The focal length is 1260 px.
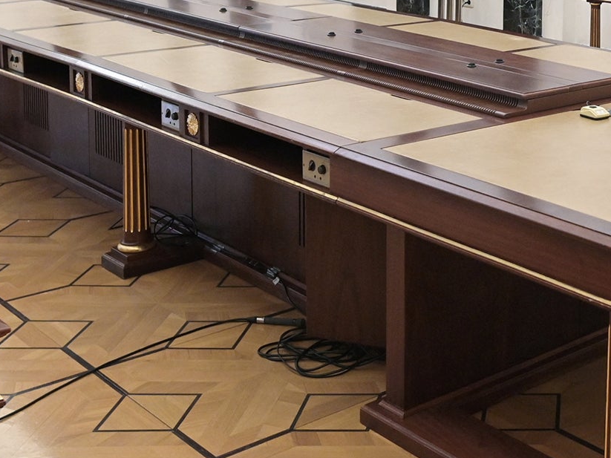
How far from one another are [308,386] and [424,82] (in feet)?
2.81

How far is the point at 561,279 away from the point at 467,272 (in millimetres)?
752

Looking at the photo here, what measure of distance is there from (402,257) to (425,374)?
0.31 meters

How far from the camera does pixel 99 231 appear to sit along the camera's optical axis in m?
4.64

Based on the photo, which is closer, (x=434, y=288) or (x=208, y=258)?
(x=434, y=288)

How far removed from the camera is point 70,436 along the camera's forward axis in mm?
3060

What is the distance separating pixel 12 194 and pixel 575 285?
339cm

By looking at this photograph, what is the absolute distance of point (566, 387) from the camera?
126 inches

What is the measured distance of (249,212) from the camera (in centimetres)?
399

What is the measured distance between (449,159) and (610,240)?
0.56 meters

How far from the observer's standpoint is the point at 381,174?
2603 mm

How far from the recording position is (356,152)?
2.69 meters

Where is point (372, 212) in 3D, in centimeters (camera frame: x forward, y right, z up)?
(264, 14, 3)

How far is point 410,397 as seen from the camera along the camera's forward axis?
118 inches

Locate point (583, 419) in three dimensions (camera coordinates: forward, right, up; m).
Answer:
(3.03, 0.67, -0.46)

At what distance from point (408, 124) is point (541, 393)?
787mm

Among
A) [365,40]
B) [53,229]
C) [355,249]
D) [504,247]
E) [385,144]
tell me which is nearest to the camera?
[504,247]

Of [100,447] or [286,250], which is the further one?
[286,250]

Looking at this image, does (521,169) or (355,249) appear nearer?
(521,169)

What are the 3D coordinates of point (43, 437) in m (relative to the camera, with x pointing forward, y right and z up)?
(3.06, -0.61, -0.48)

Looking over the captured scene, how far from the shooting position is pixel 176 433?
3.06 meters

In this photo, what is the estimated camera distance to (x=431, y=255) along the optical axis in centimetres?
291

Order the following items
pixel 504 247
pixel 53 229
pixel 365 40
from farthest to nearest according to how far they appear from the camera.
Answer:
pixel 53 229 > pixel 365 40 > pixel 504 247
